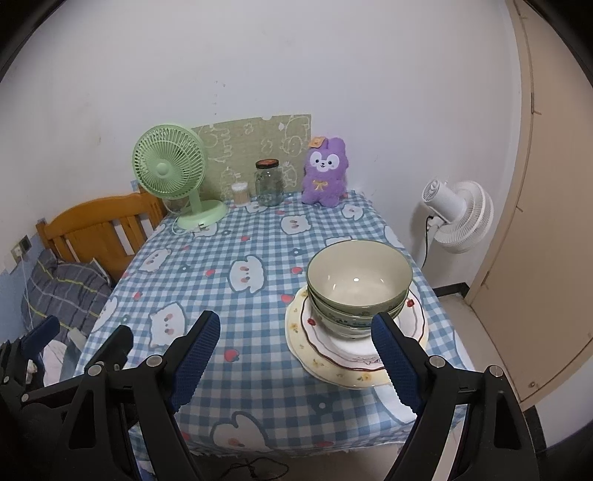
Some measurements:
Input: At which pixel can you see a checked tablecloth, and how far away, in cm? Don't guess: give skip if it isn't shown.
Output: (x=241, y=303), 39.7 cm
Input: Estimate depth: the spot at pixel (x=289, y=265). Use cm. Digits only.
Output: 47.6
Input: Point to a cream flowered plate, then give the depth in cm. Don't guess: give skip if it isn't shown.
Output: (x=319, y=365), 25.4 cm
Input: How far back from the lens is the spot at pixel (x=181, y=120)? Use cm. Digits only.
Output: 58.7
